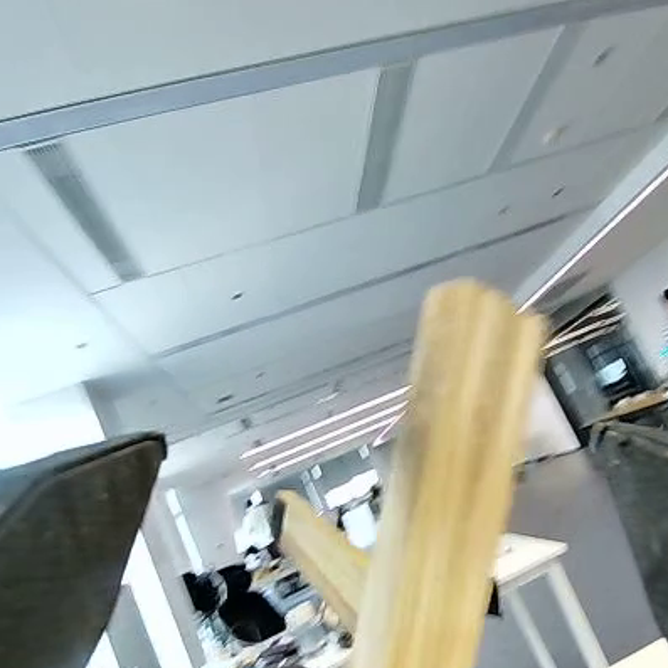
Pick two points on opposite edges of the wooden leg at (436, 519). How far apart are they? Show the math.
Physical size ≈ 2.1 cm
Edges: (384, 508), (503, 533)
Size in the image = √((503 - 384)² + (533 - 508)²) = 122 px
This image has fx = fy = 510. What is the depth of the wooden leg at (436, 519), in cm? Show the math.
Distance from the camera = focal length × physical size / size in the image = 510 × 2.1 / 122 = 8.8 cm
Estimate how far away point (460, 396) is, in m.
0.084
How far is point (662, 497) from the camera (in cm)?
7.1
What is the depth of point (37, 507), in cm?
6.6
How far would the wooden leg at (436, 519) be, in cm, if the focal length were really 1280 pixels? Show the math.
Distance from the camera = focal length × physical size / size in the image = 1280 × 2.1 / 122 = 22.0 cm
